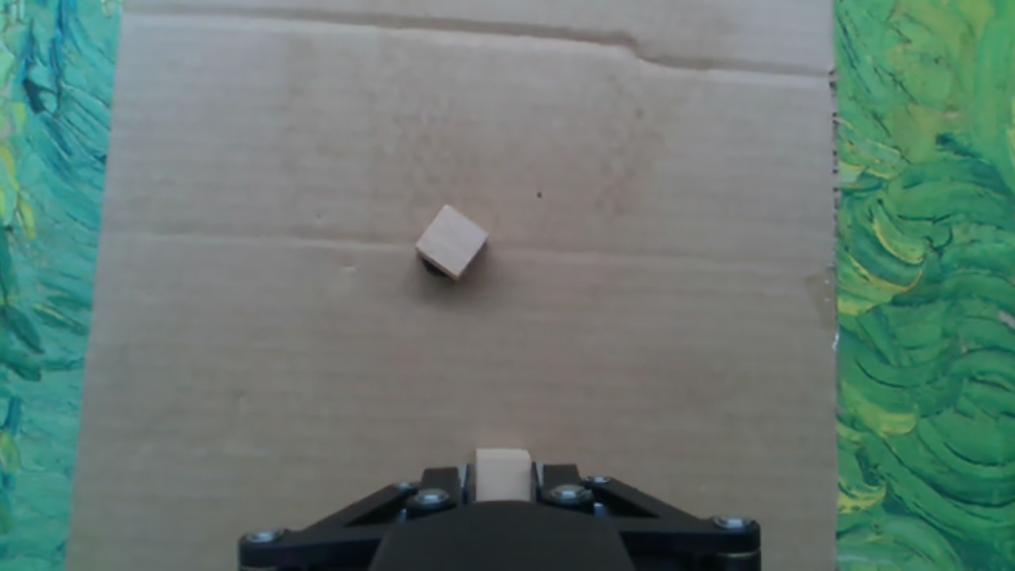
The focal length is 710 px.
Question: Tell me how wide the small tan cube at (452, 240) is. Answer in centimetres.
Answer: 1.9

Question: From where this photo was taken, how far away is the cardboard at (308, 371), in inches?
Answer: 10.6

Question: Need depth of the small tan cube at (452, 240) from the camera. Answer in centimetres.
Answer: 26.1

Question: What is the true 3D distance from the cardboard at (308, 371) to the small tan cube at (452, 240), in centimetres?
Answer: 7.4

